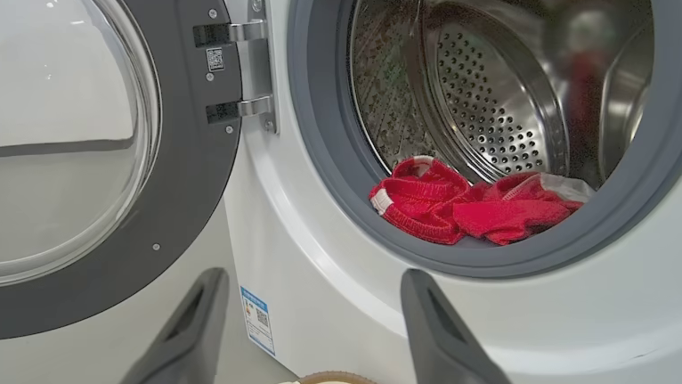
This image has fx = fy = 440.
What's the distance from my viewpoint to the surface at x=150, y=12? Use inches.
15.0
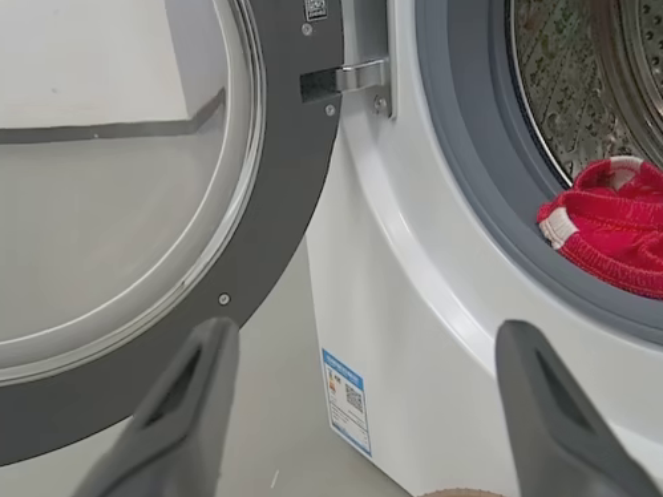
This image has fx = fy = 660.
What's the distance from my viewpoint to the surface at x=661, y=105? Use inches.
27.2
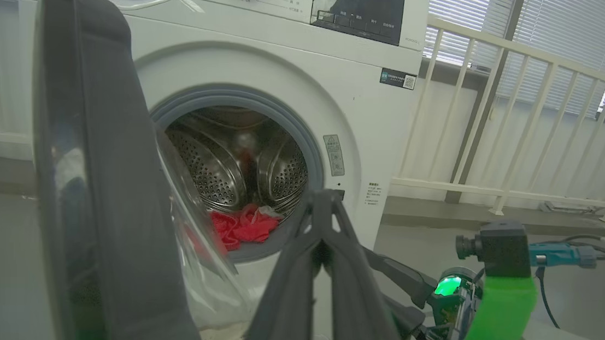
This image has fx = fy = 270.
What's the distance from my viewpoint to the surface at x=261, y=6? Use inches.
15.0
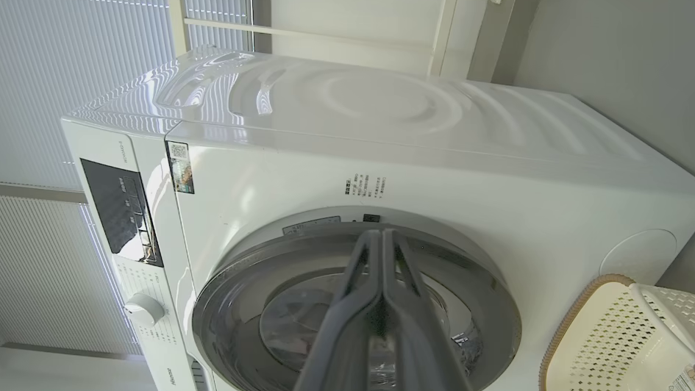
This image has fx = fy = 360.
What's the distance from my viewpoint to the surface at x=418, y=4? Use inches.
48.7
